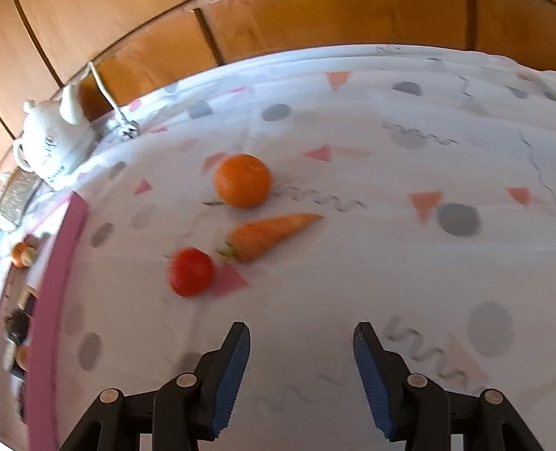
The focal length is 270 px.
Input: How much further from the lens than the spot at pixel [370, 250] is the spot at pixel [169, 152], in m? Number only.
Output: 0.136
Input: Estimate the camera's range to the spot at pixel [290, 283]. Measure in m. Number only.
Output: 0.148
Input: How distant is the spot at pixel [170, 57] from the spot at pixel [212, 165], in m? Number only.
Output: 0.284
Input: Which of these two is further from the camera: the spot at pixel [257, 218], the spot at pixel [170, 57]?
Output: spot at pixel [170, 57]
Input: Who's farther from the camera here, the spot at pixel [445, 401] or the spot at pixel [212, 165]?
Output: spot at pixel [212, 165]
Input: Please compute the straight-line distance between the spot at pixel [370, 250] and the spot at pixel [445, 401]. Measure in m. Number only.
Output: 0.100
